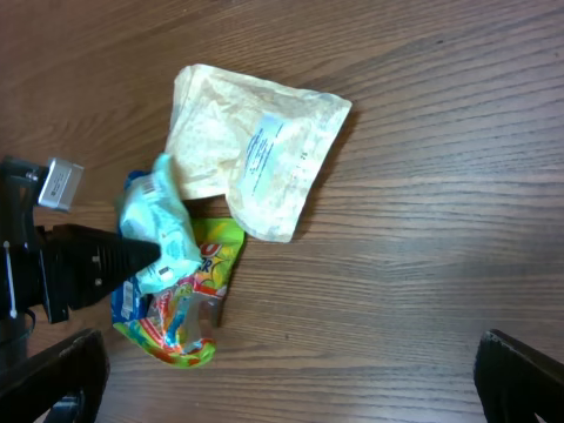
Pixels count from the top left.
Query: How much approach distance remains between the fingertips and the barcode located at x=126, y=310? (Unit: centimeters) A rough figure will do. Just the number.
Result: 29
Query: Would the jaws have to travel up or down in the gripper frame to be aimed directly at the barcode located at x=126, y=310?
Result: down
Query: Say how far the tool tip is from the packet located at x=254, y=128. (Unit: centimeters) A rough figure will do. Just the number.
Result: 29
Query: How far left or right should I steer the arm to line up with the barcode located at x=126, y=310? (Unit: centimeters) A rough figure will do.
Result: 20 to the left
